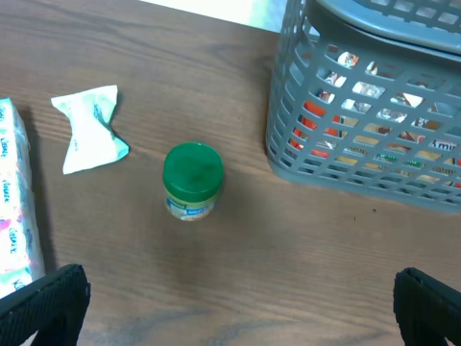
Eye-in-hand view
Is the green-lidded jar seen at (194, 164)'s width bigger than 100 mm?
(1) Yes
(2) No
(2)
